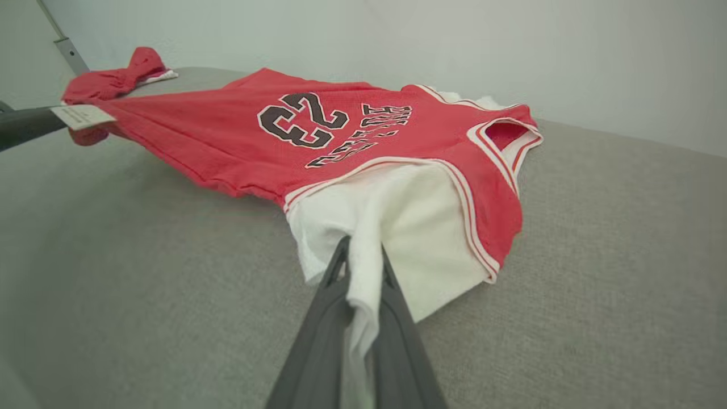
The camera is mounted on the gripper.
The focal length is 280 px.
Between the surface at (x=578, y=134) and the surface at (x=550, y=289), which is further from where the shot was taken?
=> the surface at (x=578, y=134)
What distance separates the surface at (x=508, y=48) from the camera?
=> 17.4 inches
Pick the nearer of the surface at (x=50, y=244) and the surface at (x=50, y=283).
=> the surface at (x=50, y=283)
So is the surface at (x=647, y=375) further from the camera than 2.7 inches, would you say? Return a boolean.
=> true
